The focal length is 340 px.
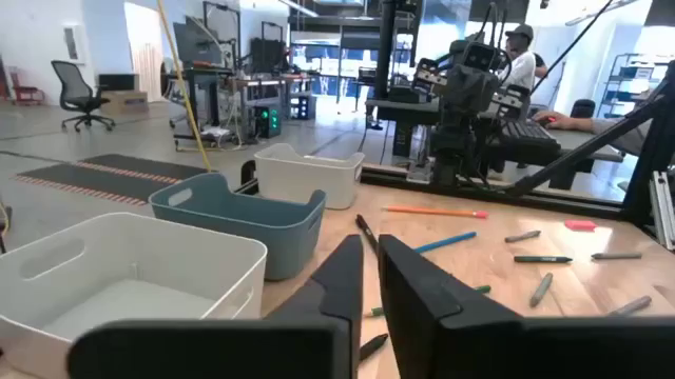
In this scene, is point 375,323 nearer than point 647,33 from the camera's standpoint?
Yes

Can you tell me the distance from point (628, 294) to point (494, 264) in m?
0.16

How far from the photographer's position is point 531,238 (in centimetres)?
55.7

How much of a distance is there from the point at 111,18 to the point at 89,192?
408.4 cm

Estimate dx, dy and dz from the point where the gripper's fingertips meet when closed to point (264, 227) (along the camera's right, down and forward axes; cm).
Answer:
(-9.0, 1.8, 25.0)

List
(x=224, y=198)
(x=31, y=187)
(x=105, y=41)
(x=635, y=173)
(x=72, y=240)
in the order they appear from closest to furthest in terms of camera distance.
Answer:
1. (x=72, y=240)
2. (x=224, y=198)
3. (x=635, y=173)
4. (x=31, y=187)
5. (x=105, y=41)

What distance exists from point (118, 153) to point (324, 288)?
14.988ft

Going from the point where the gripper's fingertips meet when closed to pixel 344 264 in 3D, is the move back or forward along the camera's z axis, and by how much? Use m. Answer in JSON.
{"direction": "back", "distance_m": 0.027}

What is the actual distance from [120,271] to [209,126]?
4747 millimetres

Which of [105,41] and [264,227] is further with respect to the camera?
[105,41]

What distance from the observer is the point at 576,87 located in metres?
3.34

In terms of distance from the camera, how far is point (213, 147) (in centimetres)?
429.8

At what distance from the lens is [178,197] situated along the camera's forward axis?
1.528ft

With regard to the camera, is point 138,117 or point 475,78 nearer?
point 475,78

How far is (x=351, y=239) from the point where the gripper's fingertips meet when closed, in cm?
1.2

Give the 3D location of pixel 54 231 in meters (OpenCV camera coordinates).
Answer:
(-1.822, 0.245, 2.152)

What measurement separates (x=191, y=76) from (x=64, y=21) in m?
2.88

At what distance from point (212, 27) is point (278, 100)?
4.063 ft

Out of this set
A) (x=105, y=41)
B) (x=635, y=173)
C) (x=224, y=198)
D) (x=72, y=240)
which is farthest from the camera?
(x=105, y=41)

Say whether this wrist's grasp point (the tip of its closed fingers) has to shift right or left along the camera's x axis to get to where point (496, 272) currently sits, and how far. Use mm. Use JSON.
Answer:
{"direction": "right", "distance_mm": 198}

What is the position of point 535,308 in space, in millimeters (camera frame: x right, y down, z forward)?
(221, 132, 384)

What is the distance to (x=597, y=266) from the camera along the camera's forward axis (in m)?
0.48

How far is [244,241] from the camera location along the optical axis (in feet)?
1.07

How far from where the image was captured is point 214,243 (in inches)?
13.24

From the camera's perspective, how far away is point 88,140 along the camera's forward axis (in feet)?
14.17

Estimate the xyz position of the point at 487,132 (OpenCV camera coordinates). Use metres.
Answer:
(0.455, -0.187, 1.048)

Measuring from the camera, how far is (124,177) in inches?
123.68
